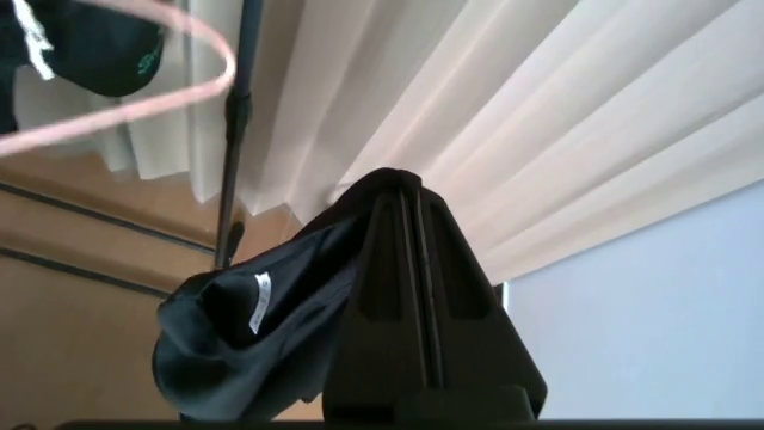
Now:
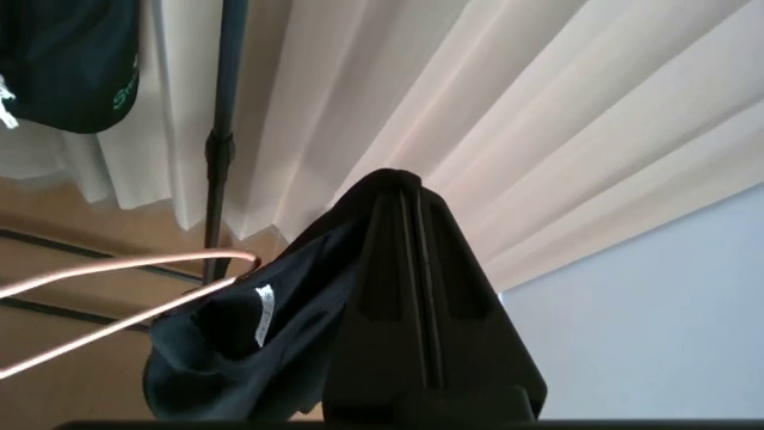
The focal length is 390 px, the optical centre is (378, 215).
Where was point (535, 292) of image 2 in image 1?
[539, 286]
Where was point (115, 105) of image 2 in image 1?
[140, 70]
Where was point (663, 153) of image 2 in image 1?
[672, 147]
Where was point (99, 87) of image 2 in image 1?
[127, 51]
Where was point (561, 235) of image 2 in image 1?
[568, 229]
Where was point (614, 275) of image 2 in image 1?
[618, 271]
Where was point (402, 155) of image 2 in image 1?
[413, 138]
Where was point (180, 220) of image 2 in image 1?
[196, 193]
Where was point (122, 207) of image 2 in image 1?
[142, 177]
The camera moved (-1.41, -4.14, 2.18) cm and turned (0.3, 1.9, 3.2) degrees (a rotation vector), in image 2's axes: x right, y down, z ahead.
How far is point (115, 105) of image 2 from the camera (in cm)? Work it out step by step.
Same point in image 1: (140, 70)
Lens distortion: small
Without the rotation = (140, 70) rotated by (-0.3, -1.9, -3.2) degrees = (114, 83)
Parallax in y = 83 - 105 = -22 px
Pixels from centre = 83 - 215 = -132 px
Depth = (focal length × move down - pixels from centre × move ahead) / parallax = (390 × (-4.14) - (-132) × 2.18) / (-22) = (-1614.6 - (-287.76)) / (-22) = -1326.84 / (-22) = 60.3 cm
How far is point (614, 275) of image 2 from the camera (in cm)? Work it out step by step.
Same point in image 1: (618, 271)
Lens distortion: small
Without the rotation = (618, 271) rotated by (-0.3, -1.9, -3.2) degrees = (603, 259)
Parallax in y = 259 - 275 = -16 px
Pixels from centre = 259 - 215 = 44 px
Depth = (focal length × move down - pixels from centre × move ahead) / parallax = (390 × (-4.14) - 44 × 2.18) / (-16) = (-1614.6 - 95.92) / (-16) = -1710.52 / (-16) = 106.9 cm
